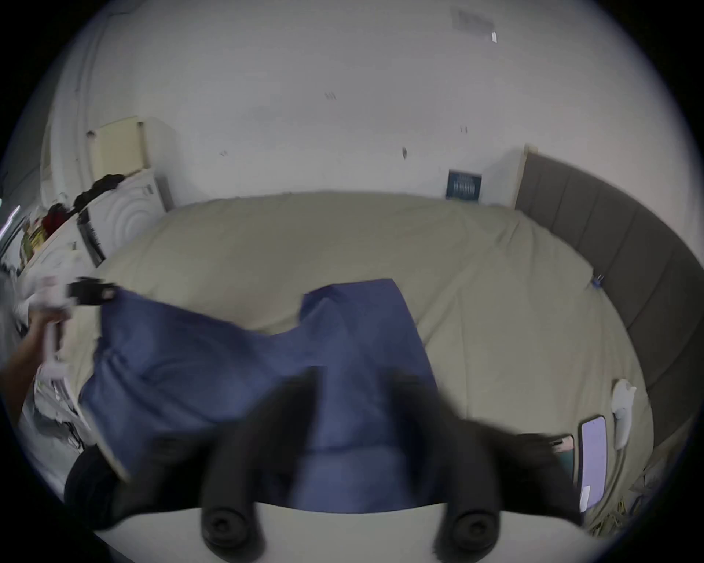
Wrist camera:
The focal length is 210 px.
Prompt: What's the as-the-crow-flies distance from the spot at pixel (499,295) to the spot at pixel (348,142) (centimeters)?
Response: 90.1

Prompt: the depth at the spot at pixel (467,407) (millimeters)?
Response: 200

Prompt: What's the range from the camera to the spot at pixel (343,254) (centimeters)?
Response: 46.2

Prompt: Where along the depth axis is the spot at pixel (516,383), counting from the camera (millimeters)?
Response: 209

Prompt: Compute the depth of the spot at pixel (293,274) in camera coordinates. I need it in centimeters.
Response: 40.8

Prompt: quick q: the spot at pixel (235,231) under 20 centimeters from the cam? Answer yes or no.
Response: No.

